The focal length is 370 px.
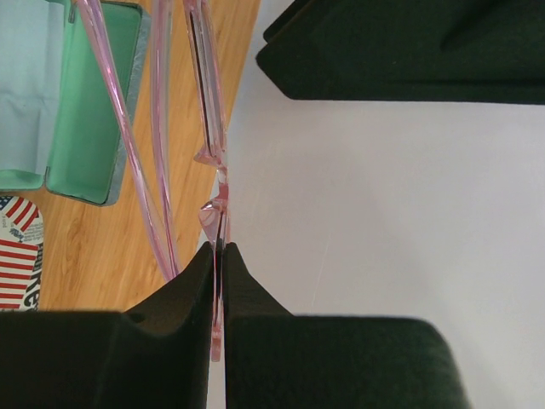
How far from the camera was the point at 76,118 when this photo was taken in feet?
0.94

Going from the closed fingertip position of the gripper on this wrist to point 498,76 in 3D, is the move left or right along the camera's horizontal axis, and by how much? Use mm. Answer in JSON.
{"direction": "right", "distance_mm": 65}

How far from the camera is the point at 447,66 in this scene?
0.07 metres

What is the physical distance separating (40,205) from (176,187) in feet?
0.84

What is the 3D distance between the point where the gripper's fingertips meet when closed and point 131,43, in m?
0.21

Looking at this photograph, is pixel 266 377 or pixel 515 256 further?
pixel 515 256

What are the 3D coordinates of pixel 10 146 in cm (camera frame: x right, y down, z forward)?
(-20.7, -4.6, 26.8)

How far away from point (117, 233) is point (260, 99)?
1.339 feet

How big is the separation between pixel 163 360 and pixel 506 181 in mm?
702

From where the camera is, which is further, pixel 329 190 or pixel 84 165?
pixel 329 190

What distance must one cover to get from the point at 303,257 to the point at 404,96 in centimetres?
61.2

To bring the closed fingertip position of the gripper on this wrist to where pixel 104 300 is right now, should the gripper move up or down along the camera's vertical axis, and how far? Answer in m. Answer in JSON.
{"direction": "down", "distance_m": 0.104}

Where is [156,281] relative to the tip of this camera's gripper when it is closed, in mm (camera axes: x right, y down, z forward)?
(-165, 105, 425)

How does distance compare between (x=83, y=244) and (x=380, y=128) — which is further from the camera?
(x=380, y=128)

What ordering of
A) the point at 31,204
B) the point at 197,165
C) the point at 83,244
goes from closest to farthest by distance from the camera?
the point at 31,204 → the point at 83,244 → the point at 197,165

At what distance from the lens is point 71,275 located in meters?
0.38

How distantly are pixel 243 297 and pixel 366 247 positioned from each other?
599 millimetres

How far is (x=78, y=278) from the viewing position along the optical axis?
39.1cm

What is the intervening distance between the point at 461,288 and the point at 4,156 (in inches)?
25.72

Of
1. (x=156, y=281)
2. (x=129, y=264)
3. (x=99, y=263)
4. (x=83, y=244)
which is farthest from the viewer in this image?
(x=156, y=281)

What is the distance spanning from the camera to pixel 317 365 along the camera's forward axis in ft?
0.10

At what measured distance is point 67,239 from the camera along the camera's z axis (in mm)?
359

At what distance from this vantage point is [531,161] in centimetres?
62.4

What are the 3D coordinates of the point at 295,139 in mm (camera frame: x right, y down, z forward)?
(41, -124, 702)

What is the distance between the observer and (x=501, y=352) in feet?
2.00

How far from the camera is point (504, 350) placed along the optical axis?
2.002 feet

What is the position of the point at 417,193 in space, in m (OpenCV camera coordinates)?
(0.245, -0.018, 0.653)
